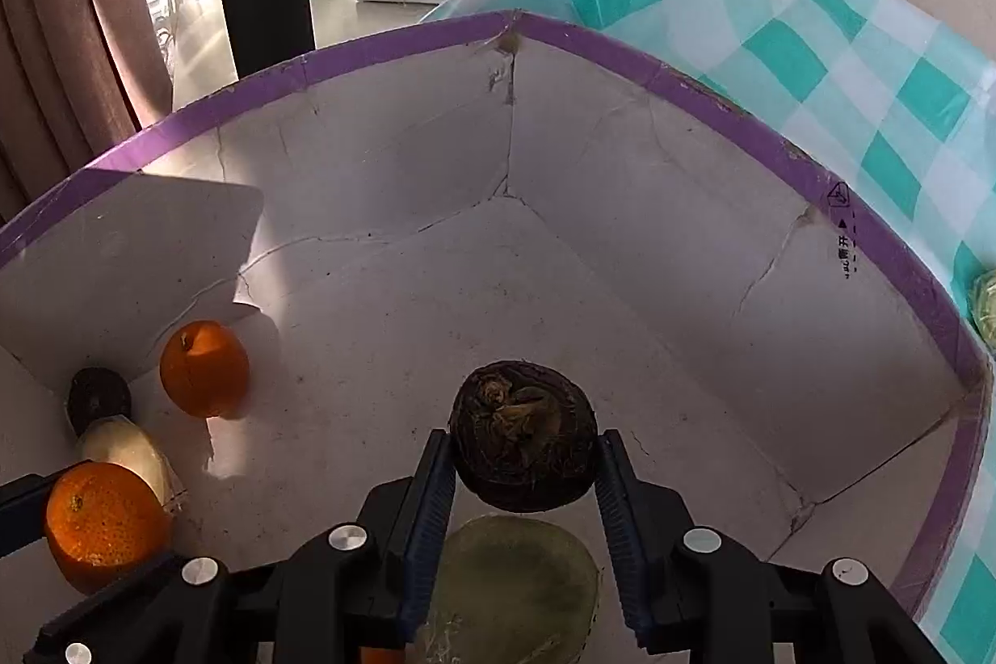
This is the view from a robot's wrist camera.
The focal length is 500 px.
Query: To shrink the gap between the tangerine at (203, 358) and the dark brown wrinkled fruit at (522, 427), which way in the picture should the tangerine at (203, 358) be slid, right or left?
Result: Right
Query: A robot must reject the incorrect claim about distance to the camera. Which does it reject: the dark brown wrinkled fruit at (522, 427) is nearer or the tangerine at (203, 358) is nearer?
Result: The tangerine is nearer
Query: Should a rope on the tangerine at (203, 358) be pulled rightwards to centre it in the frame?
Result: Yes
